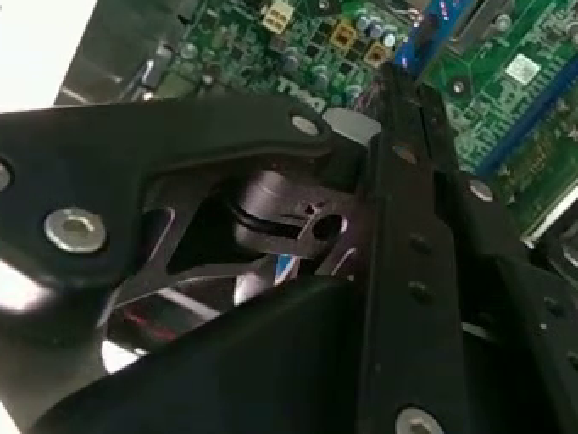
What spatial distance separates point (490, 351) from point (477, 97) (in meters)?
0.240

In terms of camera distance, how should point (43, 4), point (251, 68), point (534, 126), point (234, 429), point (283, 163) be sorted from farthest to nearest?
point (251, 68) → point (534, 126) → point (43, 4) → point (283, 163) → point (234, 429)

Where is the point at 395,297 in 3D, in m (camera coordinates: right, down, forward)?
(0.013, 0.010, 0.084)

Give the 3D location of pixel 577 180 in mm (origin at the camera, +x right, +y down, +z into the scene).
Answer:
(112, -14, 252)

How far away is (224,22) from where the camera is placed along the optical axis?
0.313 meters

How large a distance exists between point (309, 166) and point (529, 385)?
52mm

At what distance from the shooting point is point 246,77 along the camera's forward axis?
327mm

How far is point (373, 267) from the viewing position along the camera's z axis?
88mm

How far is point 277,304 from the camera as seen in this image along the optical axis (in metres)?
0.085

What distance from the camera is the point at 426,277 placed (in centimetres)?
9.0

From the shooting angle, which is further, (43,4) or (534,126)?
(534,126)

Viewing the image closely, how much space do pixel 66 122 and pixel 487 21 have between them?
0.240 meters

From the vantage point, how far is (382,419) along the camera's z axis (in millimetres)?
66

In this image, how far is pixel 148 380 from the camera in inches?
2.71

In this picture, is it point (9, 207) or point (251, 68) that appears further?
point (251, 68)

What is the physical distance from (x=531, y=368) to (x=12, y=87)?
0.153 m

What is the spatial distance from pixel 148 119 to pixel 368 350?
0.158 feet

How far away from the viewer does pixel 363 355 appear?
7.4 cm

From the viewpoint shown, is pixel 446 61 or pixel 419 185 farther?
pixel 446 61

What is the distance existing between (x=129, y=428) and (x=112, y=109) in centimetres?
5.0

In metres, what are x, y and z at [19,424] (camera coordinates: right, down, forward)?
(-0.026, 0.020, 0.069)

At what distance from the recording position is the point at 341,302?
0.089 m

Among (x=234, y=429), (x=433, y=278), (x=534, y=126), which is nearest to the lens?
(x=234, y=429)
